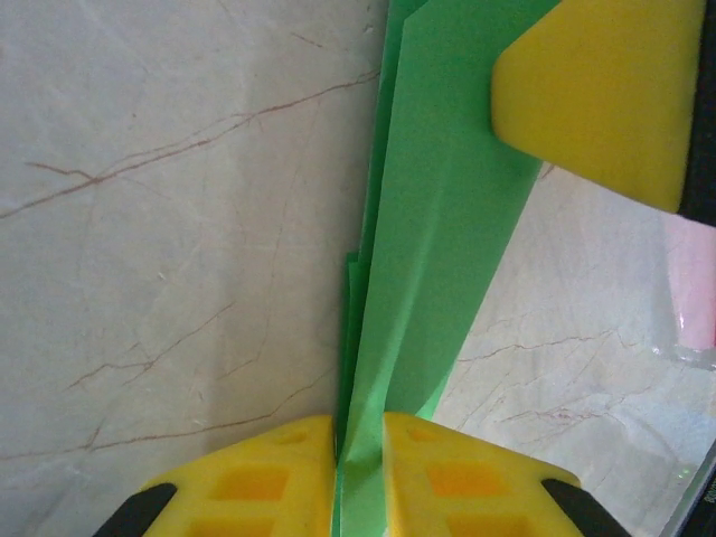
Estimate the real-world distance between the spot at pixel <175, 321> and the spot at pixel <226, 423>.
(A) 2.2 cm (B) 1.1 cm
(A)
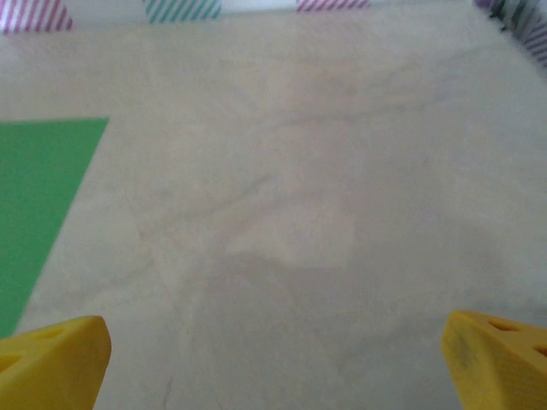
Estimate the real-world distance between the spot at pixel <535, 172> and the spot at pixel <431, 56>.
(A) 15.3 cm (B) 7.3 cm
(A)
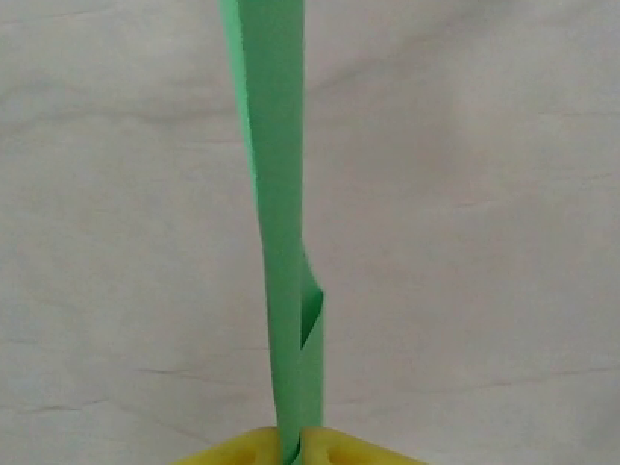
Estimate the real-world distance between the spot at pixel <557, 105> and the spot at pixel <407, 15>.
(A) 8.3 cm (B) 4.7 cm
(A)
